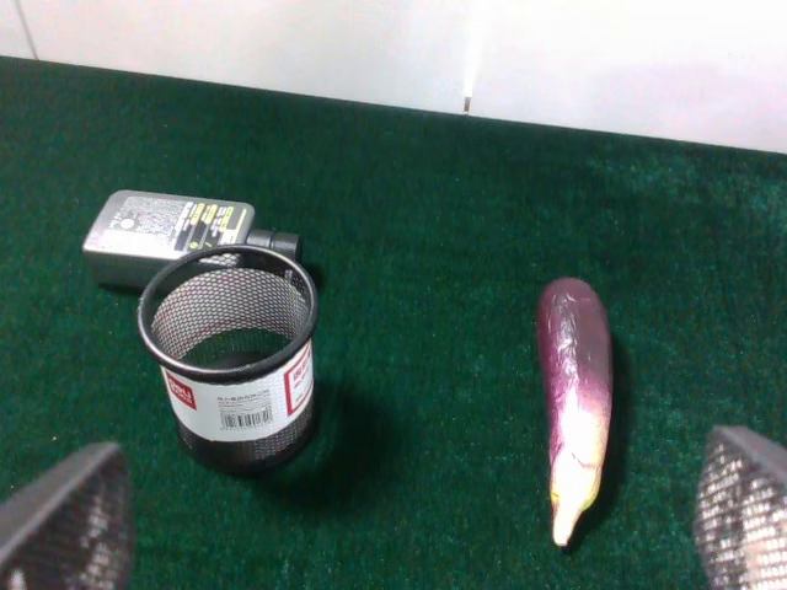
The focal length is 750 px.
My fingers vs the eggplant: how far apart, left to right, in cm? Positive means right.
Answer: +11.0
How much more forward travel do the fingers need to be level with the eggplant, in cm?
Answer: 27.5
